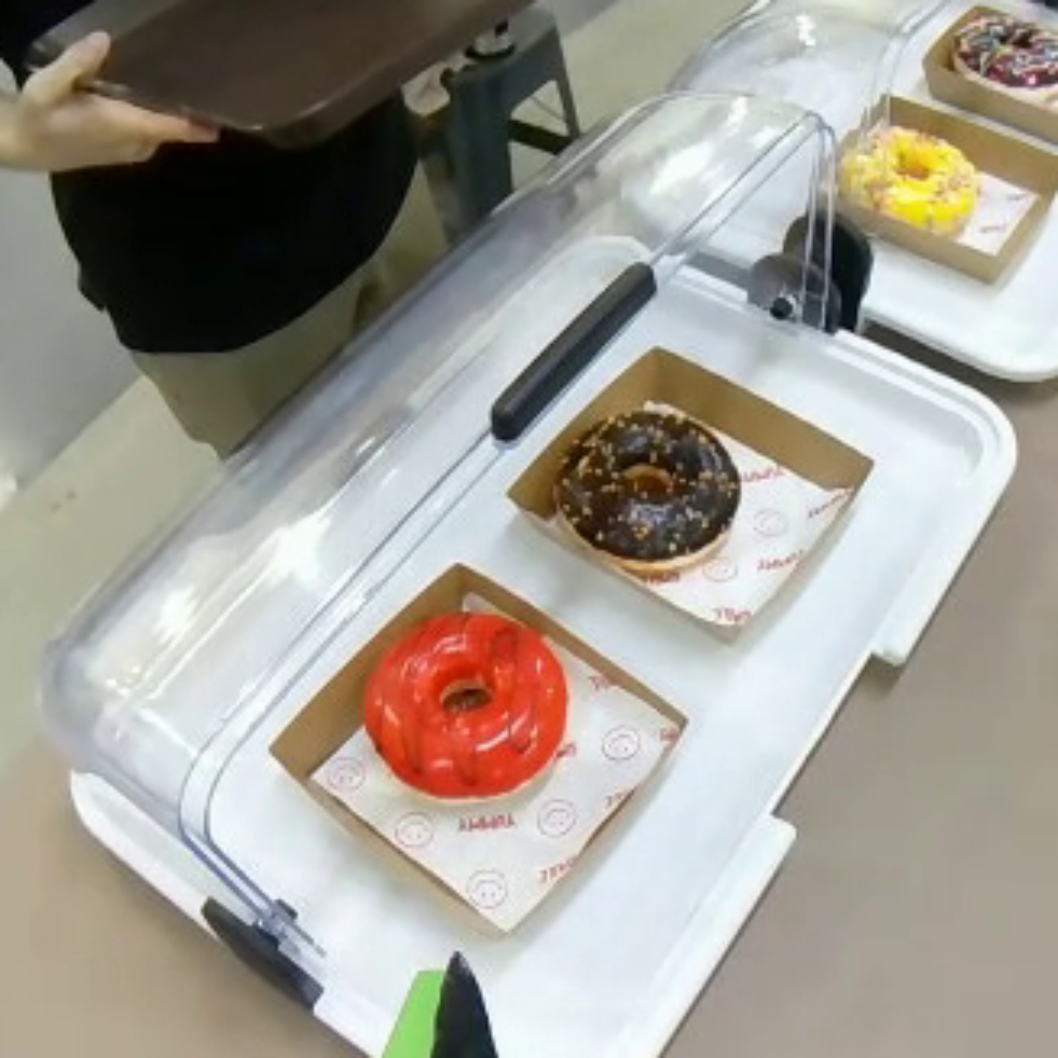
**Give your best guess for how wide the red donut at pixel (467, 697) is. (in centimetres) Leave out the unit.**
8.8

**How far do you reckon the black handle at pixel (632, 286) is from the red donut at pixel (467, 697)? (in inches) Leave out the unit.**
7.9

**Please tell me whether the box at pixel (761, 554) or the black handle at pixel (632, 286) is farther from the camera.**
box

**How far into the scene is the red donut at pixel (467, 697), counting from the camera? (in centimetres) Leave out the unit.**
51.8

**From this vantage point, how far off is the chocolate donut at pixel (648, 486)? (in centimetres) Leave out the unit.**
58.6

